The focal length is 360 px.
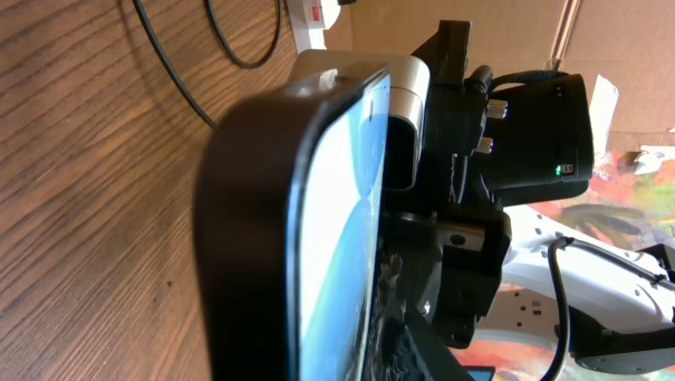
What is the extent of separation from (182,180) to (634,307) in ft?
1.261

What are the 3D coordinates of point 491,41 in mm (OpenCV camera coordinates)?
(329, -318, 774)

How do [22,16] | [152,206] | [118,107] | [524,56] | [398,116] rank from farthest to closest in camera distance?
1. [524,56]
2. [152,206]
3. [118,107]
4. [22,16]
5. [398,116]

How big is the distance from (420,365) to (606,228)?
124.4 cm

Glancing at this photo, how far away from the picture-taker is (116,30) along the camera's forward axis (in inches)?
8.53

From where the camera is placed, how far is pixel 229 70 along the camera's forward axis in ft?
1.115

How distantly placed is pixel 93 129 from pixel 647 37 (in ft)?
3.086

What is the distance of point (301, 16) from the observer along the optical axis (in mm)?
458

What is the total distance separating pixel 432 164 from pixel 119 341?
231mm

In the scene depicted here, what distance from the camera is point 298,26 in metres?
0.474

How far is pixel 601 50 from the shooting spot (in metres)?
0.739

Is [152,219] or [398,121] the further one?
[152,219]

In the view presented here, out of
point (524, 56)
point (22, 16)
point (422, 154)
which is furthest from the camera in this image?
point (524, 56)

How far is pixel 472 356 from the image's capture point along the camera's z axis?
5.472 feet

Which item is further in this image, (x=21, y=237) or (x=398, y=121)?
(x=21, y=237)

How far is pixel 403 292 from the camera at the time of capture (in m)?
0.127

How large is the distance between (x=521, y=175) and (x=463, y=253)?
70 millimetres

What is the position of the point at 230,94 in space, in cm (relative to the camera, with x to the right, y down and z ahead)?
(-10.2, -9.2, 34.5)

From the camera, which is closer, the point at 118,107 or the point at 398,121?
the point at 398,121

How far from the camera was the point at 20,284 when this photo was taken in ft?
0.570

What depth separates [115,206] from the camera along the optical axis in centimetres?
22.5

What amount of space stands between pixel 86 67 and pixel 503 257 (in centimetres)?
23.4

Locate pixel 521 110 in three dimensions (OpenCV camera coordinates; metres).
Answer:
(0.096, -0.042, 0.188)
